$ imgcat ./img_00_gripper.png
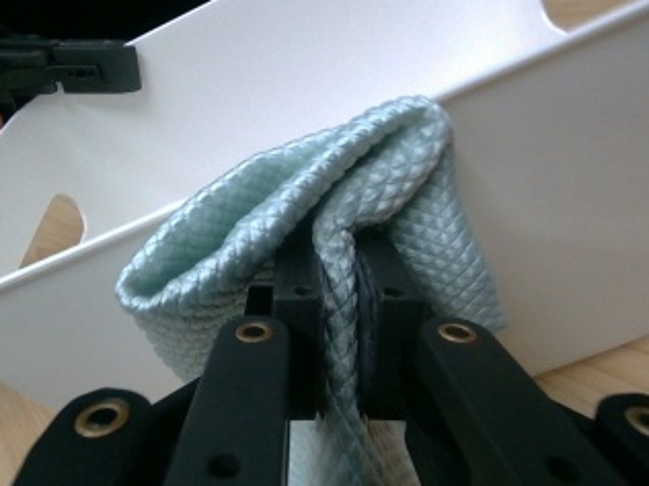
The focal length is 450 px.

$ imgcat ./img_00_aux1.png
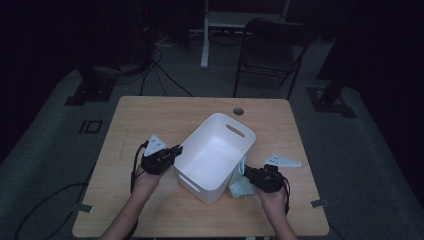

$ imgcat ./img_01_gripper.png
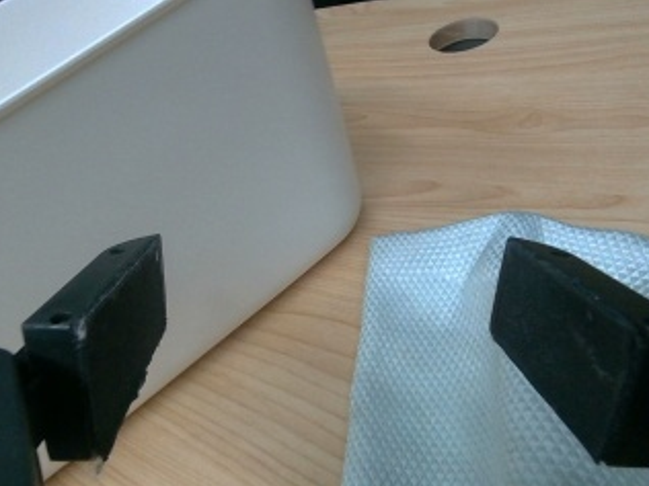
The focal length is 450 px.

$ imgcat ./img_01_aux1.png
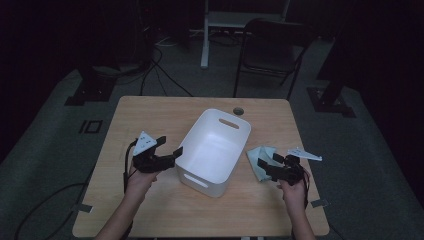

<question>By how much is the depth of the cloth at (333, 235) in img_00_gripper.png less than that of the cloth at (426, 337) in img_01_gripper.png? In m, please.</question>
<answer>0.105 meters</answer>
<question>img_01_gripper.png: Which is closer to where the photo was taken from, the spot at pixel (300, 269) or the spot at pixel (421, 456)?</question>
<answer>the spot at pixel (421, 456)</answer>
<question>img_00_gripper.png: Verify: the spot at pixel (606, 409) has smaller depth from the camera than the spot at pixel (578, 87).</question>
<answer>yes</answer>
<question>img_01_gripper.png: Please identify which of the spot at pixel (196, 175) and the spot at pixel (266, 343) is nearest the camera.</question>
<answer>the spot at pixel (196, 175)</answer>
